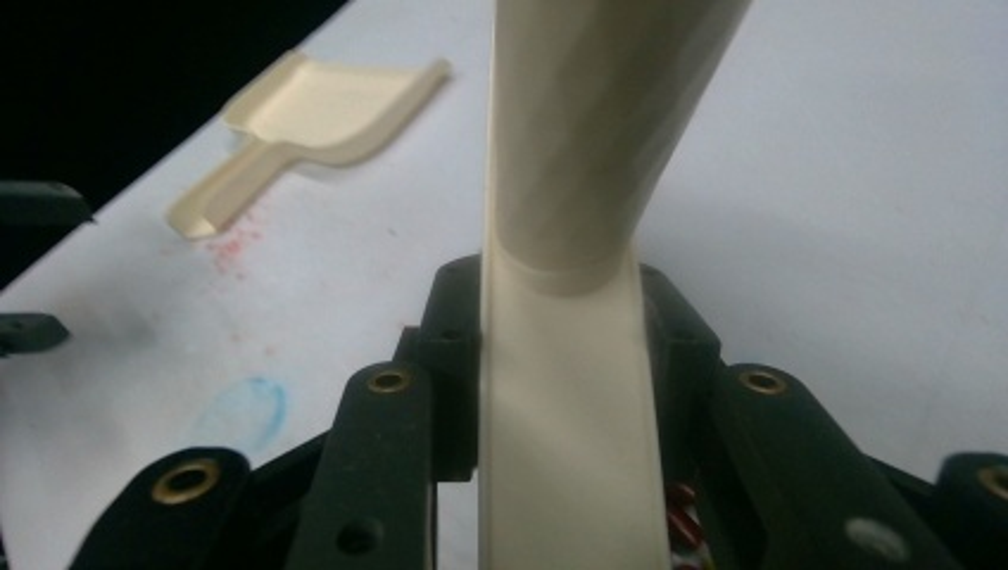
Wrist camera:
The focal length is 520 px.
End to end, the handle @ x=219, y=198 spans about 8.1 centimeters.
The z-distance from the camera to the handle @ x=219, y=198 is 32.3 centimeters.
